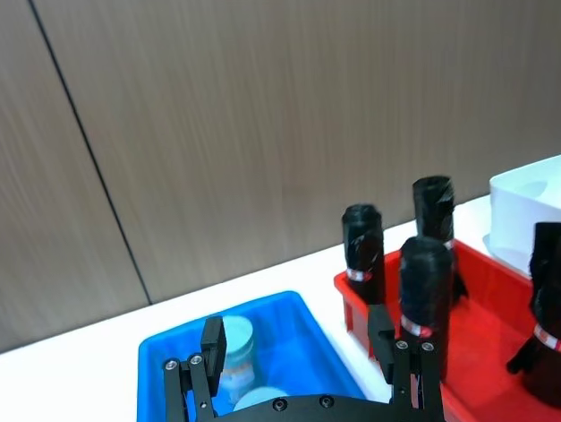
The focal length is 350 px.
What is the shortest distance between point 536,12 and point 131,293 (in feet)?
2.542

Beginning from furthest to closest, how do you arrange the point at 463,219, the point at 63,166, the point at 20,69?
1. the point at 463,219
2. the point at 63,166
3. the point at 20,69

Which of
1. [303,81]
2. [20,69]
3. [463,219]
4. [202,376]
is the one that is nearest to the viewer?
[202,376]

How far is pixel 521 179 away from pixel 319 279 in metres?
0.331

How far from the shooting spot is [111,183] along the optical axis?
447 millimetres

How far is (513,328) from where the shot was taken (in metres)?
0.389

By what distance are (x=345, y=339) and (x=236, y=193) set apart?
244mm

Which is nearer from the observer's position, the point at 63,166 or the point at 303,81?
the point at 63,166

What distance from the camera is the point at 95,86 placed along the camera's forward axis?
40.5cm

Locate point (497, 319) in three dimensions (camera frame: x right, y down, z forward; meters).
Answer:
(0.251, 0.125, 0.404)

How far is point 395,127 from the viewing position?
0.564 metres

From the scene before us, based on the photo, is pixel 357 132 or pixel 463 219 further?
pixel 463 219

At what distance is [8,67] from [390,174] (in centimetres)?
53.3

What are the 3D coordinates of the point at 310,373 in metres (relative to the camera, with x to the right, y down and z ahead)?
(0.032, 0.171, 0.374)

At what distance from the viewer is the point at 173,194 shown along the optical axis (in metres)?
0.479

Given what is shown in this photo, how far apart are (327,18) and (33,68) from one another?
1.171 feet

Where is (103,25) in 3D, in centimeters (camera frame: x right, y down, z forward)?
(-19.7, -20.6, 38.8)

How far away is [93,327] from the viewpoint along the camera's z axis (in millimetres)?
501

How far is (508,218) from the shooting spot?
46.3 centimetres

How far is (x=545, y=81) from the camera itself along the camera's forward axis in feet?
2.067

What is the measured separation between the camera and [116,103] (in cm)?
41.9

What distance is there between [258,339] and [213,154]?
0.244 meters

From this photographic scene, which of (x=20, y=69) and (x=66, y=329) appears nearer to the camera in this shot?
(x=20, y=69)
